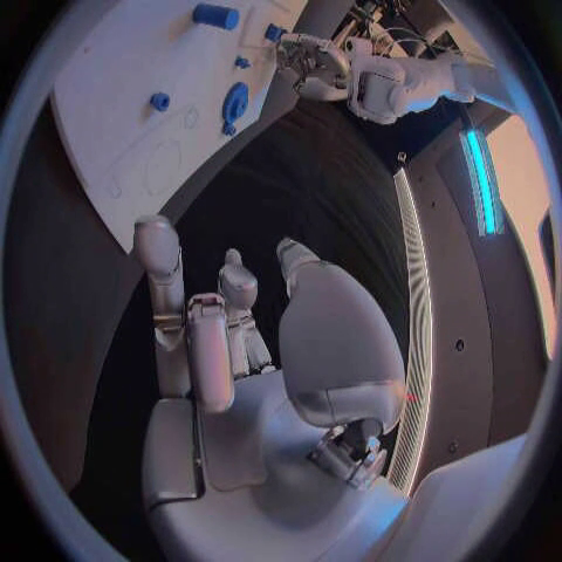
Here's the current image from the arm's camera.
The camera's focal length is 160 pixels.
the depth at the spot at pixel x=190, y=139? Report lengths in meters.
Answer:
0.170 m
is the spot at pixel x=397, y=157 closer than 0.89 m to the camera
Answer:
No
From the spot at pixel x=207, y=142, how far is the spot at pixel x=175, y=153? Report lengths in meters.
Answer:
0.078 m
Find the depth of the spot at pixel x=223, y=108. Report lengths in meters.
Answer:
0.187 m
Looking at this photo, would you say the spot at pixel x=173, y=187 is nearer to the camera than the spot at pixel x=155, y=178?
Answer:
No
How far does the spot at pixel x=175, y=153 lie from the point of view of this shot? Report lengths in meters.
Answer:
0.159 m
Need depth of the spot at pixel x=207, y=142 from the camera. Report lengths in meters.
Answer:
0.213 m
